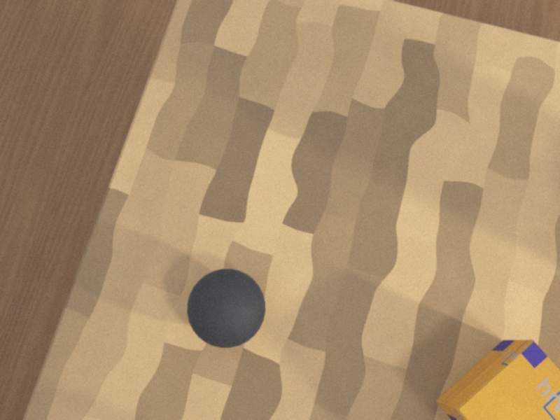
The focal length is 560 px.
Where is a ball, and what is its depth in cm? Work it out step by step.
Position in the image: (226, 308)
Endpoints: (226, 269), (226, 347)
Span in the image = 347 - 269 = 78 px
Real span ~ 3.8 cm
Depth = focal length * real span / span in the image = 560 * 3.8 / 78 = 27.3 cm
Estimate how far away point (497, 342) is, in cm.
30.0
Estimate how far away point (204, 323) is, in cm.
26.8
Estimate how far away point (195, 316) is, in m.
0.270
